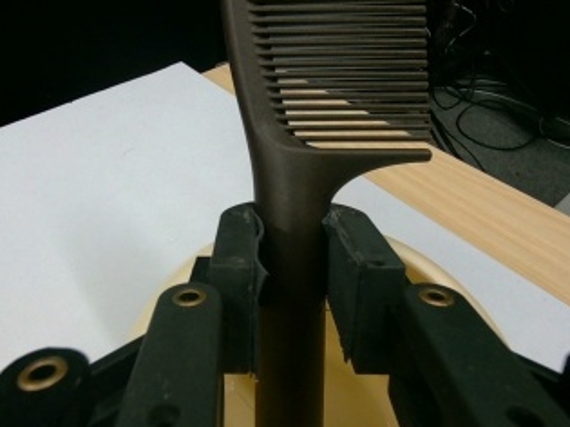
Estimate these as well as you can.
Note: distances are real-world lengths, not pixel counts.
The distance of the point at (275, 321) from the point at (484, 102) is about 1.767 m.
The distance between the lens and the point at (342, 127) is 0.097 m.
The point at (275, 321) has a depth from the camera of 0.100 m.
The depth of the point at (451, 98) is 1.647 m.
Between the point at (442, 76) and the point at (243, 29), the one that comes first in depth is the point at (243, 29).
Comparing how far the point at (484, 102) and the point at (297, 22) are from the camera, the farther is the point at (484, 102).
